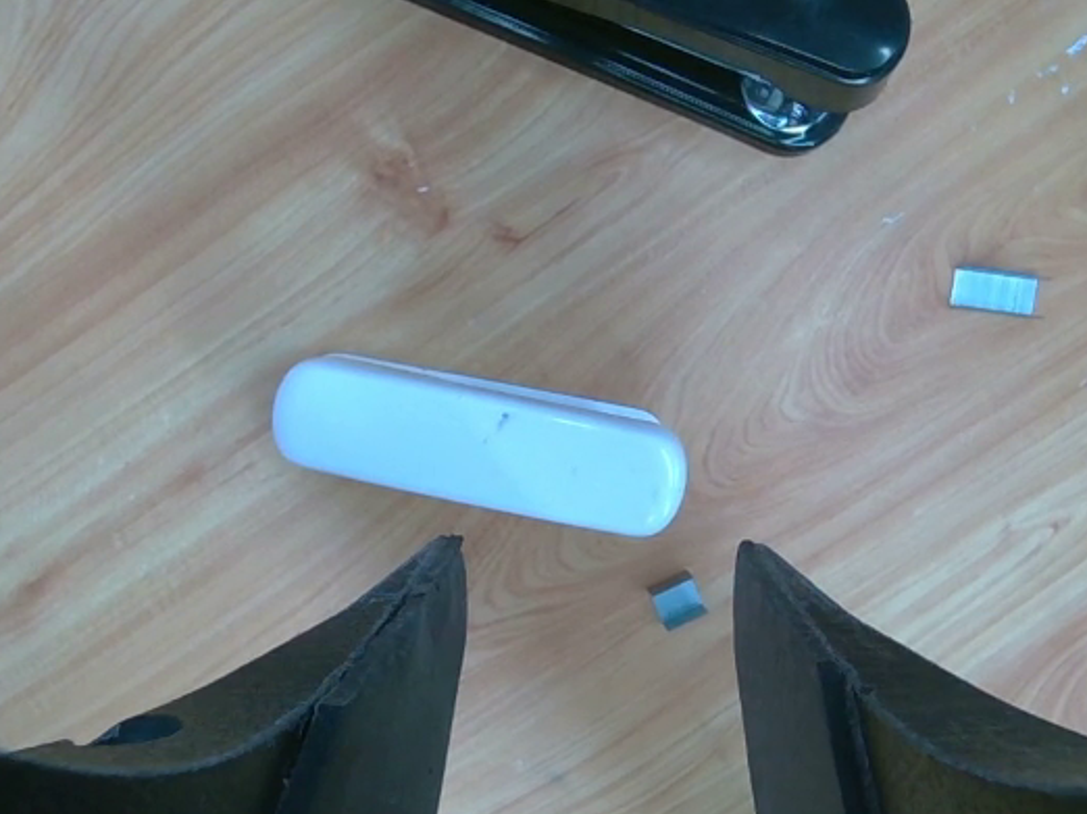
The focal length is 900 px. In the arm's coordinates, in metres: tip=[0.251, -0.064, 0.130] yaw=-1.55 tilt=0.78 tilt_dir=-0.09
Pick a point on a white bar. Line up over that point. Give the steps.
White bar: pixel (554, 456)
Where the gripper would land: (565, 490)
Gap right in the image ≈ -0.003 m
Gap up in the image ≈ 0.008 m
Image right, in the arm's axes = (cos(yaw), sin(yaw)) = (cos(-1.55), sin(-1.55)) = (0.021, -1.000)
Image up, in the arm's axes = (-sin(yaw), cos(yaw)) = (1.000, 0.021)
Move = gap right × image right + gap up × image up = -0.003 × (0.021, -1.000) + 0.008 × (1.000, 0.021) = (0.008, 0.003) m
Goal = tip + move = (0.251, -0.064) + (0.008, 0.003) = (0.259, -0.061) m
Distance to move = √(0.008² + 0.003²) = 0.009 m
Lined up before moving (within 0.02 m)? 0.009 < 0.02, so yes
